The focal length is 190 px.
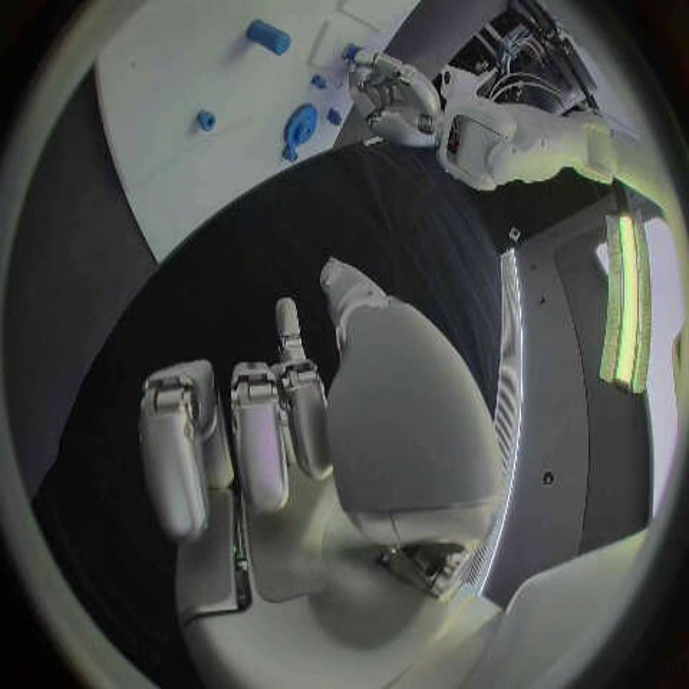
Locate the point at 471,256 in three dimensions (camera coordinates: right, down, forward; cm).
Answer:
(112.2, -59.8, 134.4)

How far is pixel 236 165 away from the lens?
18.7 centimetres

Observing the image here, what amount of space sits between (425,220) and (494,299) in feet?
3.382

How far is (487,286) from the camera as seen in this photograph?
4.631 ft

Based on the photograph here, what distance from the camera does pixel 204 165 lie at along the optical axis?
5.69 inches

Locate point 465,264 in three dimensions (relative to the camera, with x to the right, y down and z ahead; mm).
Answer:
(975, -490, 1250)

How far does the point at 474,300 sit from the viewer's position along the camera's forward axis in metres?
1.216

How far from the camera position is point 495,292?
1511 mm

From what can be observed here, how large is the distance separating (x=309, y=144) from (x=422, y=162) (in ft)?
5.336

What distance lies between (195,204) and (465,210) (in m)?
2.217

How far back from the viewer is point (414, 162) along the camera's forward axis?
1.220m

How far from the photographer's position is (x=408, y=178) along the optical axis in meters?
1.104

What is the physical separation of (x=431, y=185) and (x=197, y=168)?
1.690 meters

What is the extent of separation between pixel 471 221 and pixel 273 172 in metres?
2.081

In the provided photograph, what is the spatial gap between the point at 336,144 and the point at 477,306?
1.373 metres

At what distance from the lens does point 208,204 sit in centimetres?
19.7

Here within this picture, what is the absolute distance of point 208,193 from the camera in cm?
18.2

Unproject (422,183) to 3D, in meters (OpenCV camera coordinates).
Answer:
(0.638, -0.989, 1.199)
